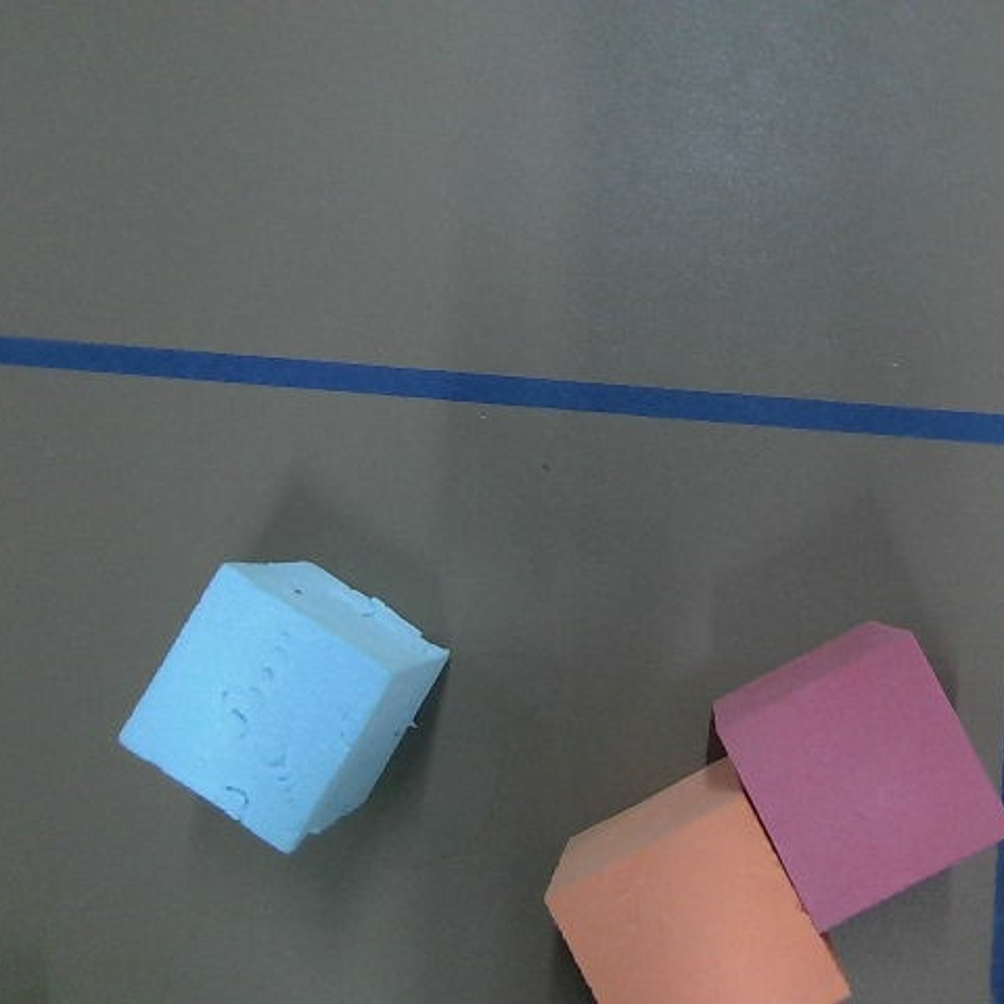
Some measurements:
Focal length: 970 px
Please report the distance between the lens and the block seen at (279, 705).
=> 27.6 cm
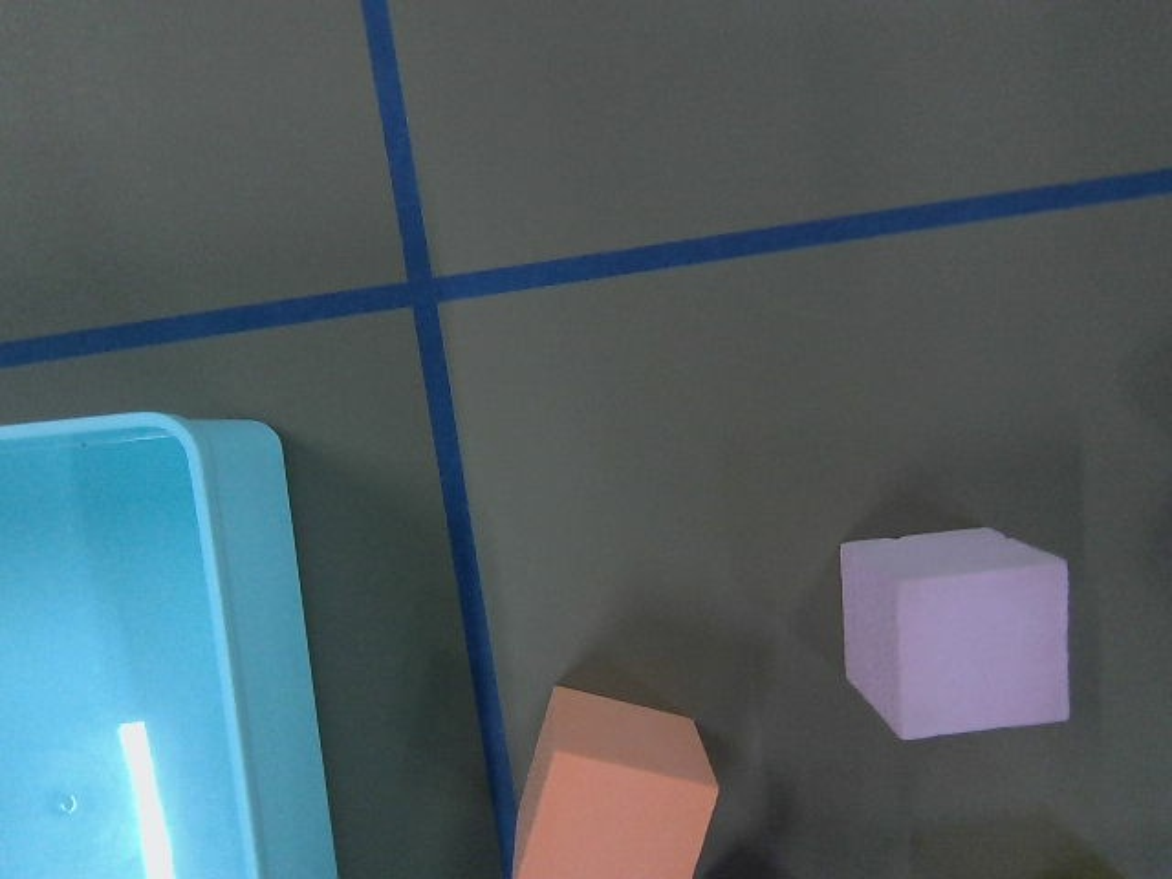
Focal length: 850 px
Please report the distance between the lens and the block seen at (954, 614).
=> 30.5 cm
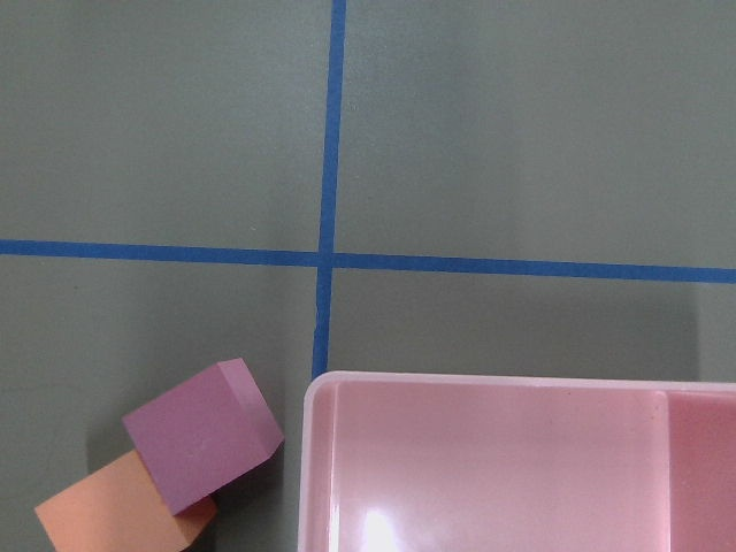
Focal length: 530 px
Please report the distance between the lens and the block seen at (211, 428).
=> 28.9 cm
